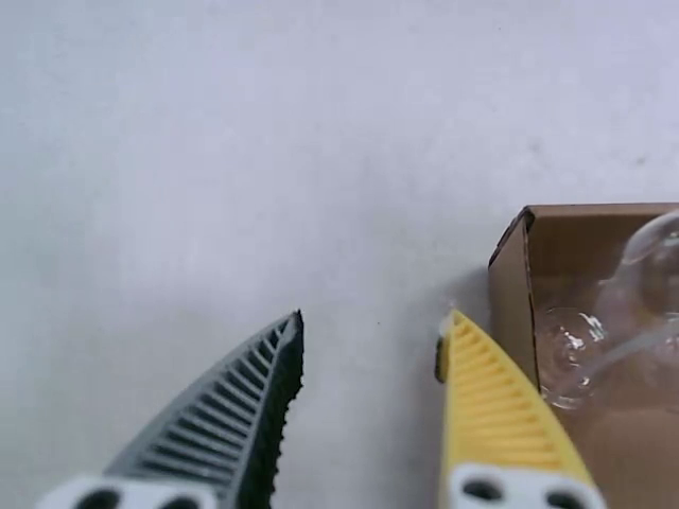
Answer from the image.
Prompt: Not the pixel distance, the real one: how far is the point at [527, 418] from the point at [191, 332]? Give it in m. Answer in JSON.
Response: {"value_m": 0.140}

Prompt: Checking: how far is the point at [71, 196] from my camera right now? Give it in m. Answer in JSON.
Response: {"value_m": 0.218}

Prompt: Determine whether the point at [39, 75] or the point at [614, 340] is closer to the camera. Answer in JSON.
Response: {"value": "point at [614, 340]"}

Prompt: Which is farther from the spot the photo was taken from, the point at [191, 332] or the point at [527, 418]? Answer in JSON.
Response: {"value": "point at [191, 332]"}

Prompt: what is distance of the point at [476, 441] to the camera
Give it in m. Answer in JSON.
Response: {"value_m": 0.090}

